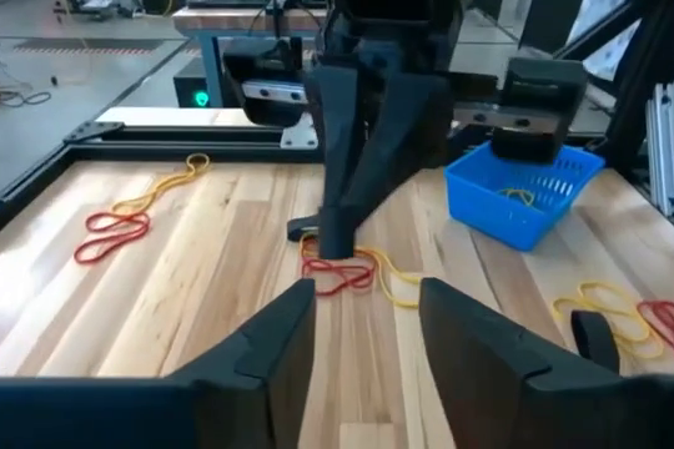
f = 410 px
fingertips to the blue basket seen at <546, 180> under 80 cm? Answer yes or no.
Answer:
Yes
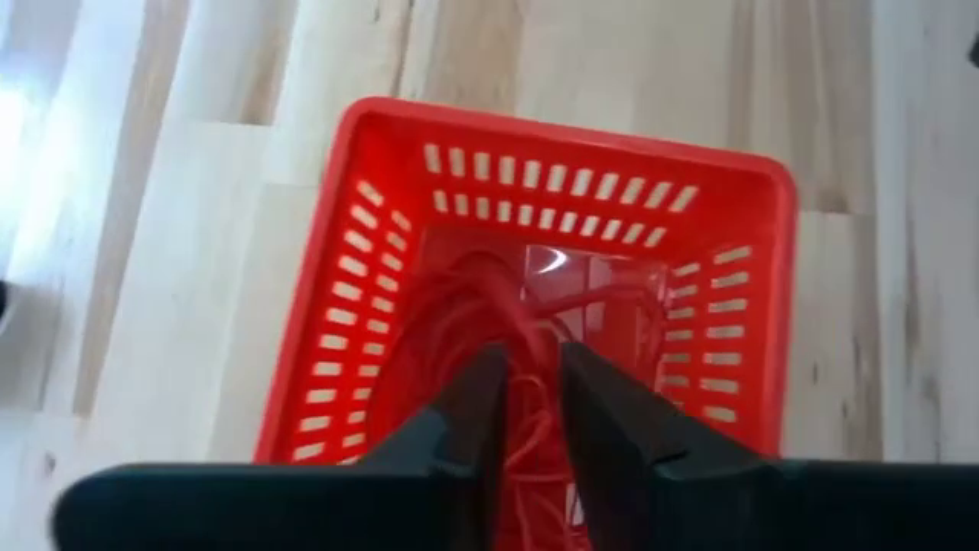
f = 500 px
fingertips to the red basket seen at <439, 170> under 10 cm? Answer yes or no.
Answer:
Yes
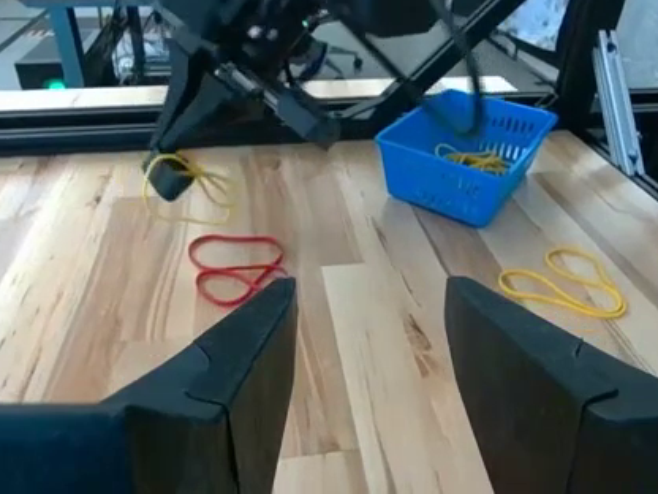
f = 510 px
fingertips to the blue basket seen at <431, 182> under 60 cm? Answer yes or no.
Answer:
Yes
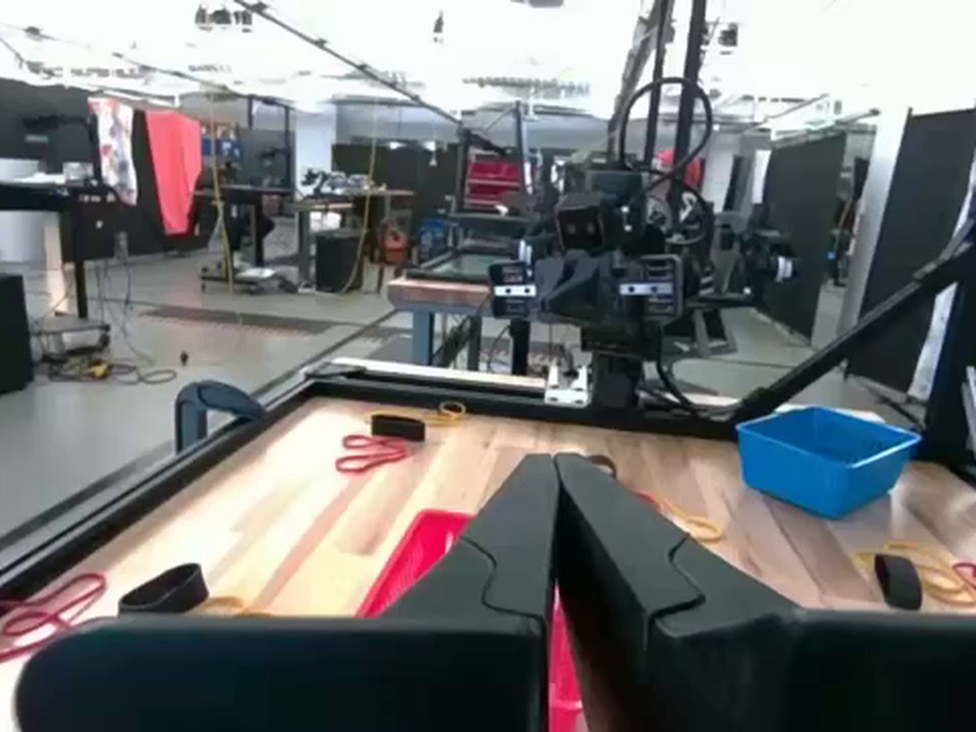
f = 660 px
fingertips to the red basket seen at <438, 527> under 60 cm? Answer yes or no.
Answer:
Yes
